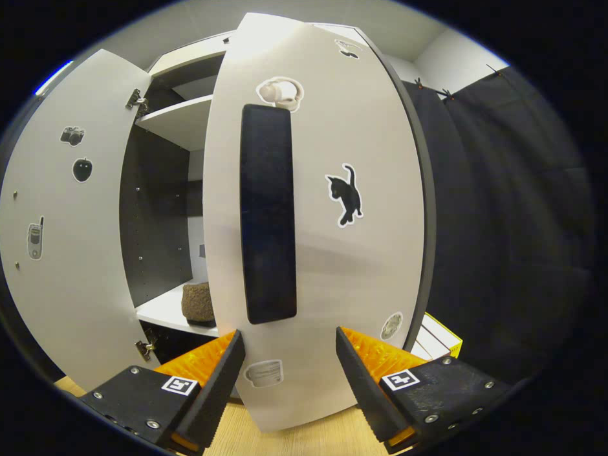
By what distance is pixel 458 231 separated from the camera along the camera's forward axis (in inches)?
23.03

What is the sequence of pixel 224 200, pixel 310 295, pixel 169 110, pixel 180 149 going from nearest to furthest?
pixel 224 200 < pixel 310 295 < pixel 169 110 < pixel 180 149

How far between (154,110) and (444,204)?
911mm

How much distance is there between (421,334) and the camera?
330 millimetres

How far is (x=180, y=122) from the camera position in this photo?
1.140 ft

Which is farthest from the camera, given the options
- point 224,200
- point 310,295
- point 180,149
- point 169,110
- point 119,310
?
point 180,149

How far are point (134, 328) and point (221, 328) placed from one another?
13.18 inches

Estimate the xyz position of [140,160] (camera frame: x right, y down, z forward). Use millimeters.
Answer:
(-352, -176, 321)

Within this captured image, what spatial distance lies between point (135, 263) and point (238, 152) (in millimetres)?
385

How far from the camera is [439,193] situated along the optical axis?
58.9cm

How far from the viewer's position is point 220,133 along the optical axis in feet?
0.416

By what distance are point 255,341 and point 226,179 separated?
0.143 meters

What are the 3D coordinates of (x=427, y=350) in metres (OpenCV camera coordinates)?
(0.238, 0.250, 0.266)

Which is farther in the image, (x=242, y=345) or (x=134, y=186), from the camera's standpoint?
(x=134, y=186)

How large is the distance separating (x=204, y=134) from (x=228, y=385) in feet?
1.878

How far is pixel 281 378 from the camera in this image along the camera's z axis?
0.148 meters

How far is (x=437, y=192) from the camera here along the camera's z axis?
588 mm

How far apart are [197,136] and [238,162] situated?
45.1 cm

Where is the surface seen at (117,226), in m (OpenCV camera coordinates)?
(-0.339, -0.007, 0.262)

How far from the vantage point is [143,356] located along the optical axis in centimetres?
25.1

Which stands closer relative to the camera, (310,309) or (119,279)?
(310,309)

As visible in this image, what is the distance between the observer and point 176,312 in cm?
31.8
